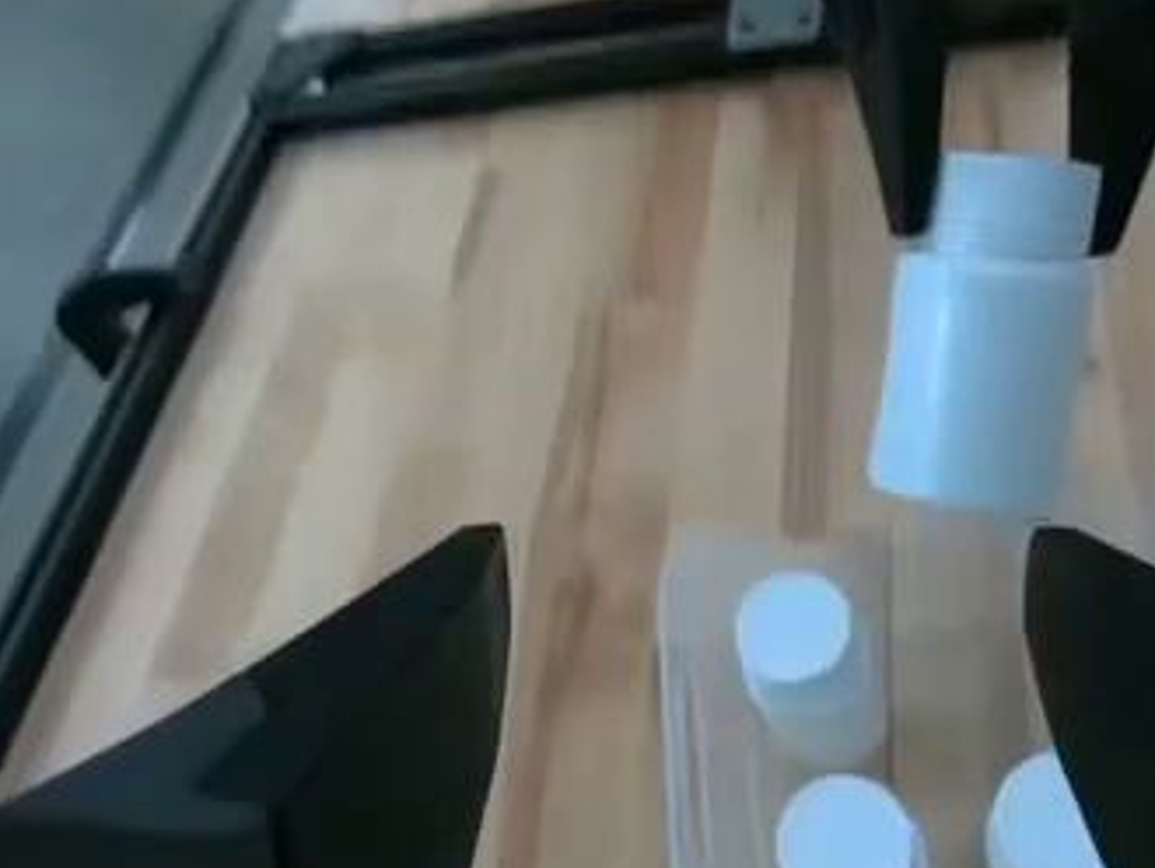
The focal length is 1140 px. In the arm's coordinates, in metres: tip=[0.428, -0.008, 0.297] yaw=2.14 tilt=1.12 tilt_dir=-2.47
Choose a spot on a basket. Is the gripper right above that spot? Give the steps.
Basket: at (712, 792)
Spot straight below the gripper: below the picture
Gap right in the picture ≈ -0.058 m
Gap up in the picture ≈ 0.104 m
Picture right, in the arm's axes = (cos(yaw), sin(yaw)) = (cos(2.14), sin(2.14)) = (-0.539, 0.842)
Picture up, in the arm's axes = (-sin(yaw), cos(yaw)) = (-0.842, -0.539)
Move = gap right × picture right + gap up × picture up = -0.058 × (-0.539, 0.842) + 0.104 × (-0.842, -0.539) = (-0.056, -0.105) m
Target = tip + move = (0.428, -0.008) + (-0.056, -0.105) = (0.372, -0.113) m
Distance to move = √((-0.056)² + (-0.105)²) = 0.119 m
Lined up (within 0.02 m)? 0.119 ≥ 0.02, so no
